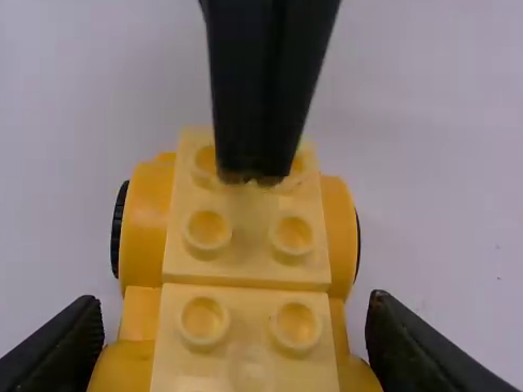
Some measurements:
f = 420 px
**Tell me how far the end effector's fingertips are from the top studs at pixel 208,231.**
That's about 0.025 metres.

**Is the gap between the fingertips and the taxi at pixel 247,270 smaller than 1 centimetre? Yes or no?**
no

